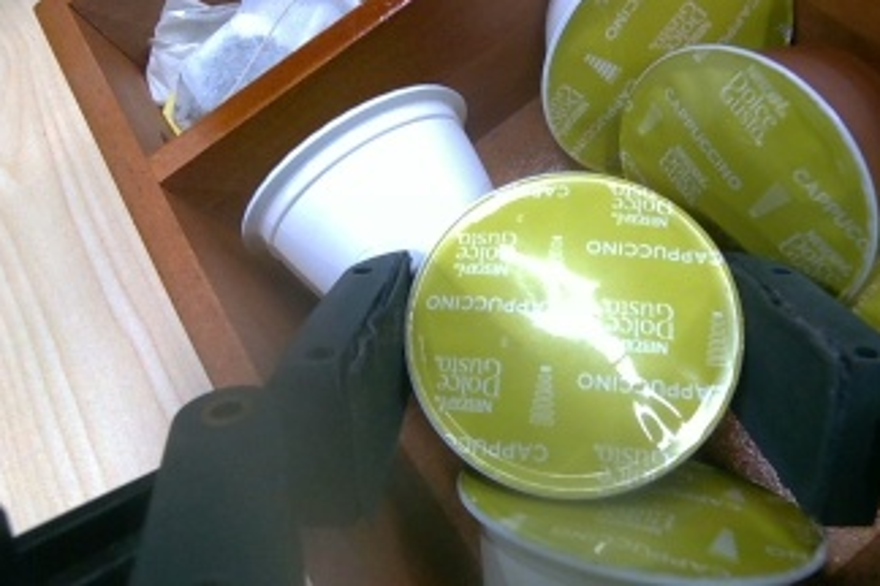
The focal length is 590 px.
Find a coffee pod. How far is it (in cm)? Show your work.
Position in the image: (362, 199)
Edge pixels: (293, 271), (464, 100)
Apparent size = √((464 − 293)² + (271 − 100)²) = 242 px
Physical size ≈ 4.7 cm
Distance = focal length × physical size ÷ apparent size = 590 × 4.7 ÷ 242 = 11.5 cm
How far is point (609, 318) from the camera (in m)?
0.08
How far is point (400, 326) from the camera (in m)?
0.09
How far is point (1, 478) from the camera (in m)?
0.15
